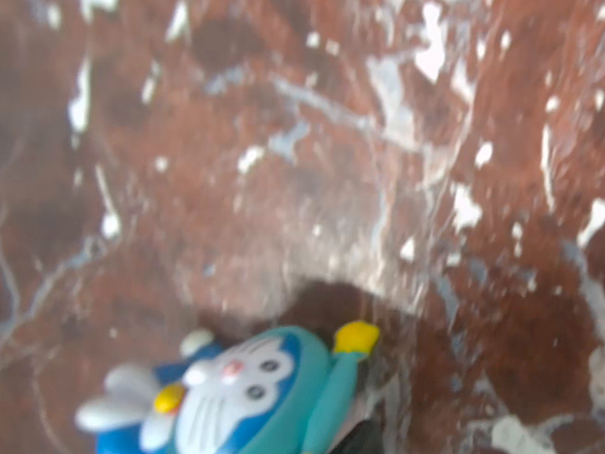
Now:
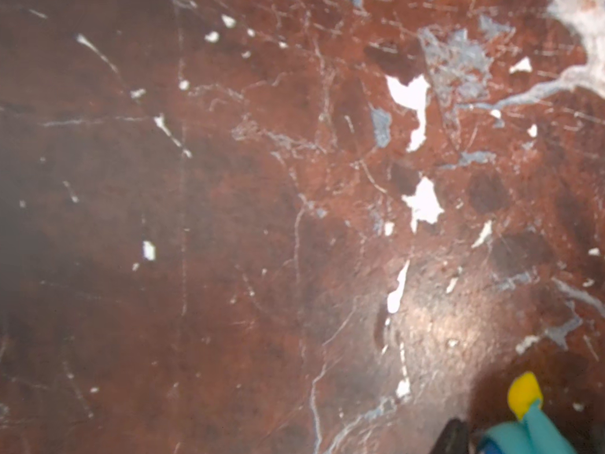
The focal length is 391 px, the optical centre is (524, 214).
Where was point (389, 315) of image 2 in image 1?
[75, 133]
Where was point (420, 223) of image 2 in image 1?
[95, 9]
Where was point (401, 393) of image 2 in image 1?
[109, 232]
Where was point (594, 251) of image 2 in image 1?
[313, 39]
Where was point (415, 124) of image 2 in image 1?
out of view
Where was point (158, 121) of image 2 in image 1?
out of view
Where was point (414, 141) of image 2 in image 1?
out of view
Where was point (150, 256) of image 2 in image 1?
out of view
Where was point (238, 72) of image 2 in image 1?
out of view
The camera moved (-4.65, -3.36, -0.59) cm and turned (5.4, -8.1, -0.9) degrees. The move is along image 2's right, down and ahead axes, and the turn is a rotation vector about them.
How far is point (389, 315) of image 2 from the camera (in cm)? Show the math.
Same point in image 1: (75, 133)
Lens distortion: small, but non-square pixels can throw off triangulation
Estimated depth ≈ 10.1 cm
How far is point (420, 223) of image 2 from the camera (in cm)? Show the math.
Same point in image 1: (95, 9)
Lens distortion: small, but non-square pixels can throw off triangulation
Estimated depth ≈ 9.7 cm
